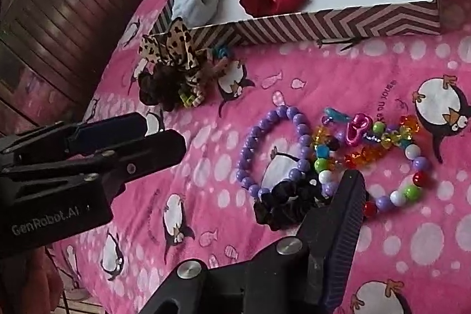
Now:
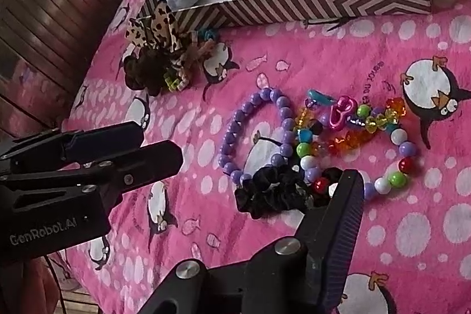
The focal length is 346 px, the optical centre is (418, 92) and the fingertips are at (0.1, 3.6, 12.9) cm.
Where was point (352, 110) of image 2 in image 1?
[367, 127]
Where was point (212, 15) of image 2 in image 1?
[226, 34]
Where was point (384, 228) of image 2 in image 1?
[399, 238]
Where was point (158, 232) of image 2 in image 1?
[175, 243]
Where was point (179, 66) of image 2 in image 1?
[194, 83]
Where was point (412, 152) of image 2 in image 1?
[426, 166]
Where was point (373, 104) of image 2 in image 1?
[387, 122]
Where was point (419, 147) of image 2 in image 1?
[432, 161]
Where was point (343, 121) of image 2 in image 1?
[359, 138]
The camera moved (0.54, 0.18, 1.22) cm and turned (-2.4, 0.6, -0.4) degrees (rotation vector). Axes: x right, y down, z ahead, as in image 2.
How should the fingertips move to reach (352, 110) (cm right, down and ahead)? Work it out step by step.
Same point in image 1: (367, 127)
Lens distortion: too large to triangulate
Estimated depth: about 20.5 cm
Right of the camera = (x - centre x) * depth / focal length = (352 - 418) * 20.5 / 346 = -3.9 cm
Down from the camera = (y - centre y) * depth / focal length = (110 - 92) * 20.5 / 346 = 1.1 cm
Offset = (right, down, depth) - fingertips = (-3.9, 1.1, 20.5) - (0.1, 3.6, 12.9) = (-4.0, -2.5, 7.6) cm
Between the fingers? no
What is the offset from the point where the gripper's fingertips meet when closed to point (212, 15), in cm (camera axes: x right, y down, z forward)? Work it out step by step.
Same point in image 1: (226, 34)
Lens distortion: too large to triangulate
Estimated depth: about 26.3 cm
Right of the camera: about -18.4 cm
Down from the camera: about -6.9 cm
Offset = (right, down, depth) - fingertips = (-18.4, -6.9, 26.3) - (0.1, 3.6, 12.9) = (-18.5, -10.5, 13.4) cm
Between the fingers? no
